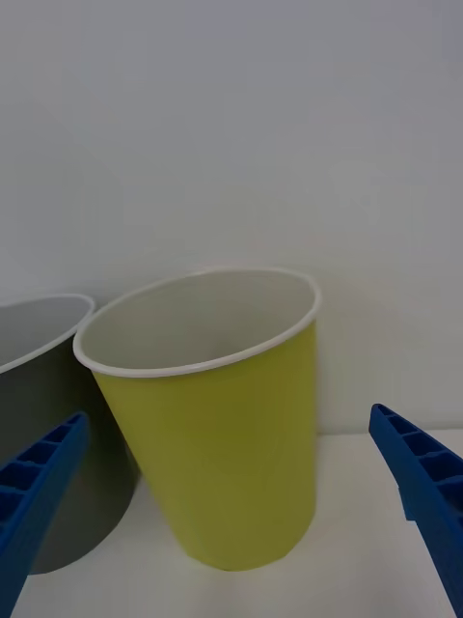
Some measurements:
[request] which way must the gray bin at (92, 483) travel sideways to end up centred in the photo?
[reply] Right.
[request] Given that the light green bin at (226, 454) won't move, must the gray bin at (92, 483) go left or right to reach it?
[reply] Right.
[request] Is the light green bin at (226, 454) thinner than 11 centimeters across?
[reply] No.
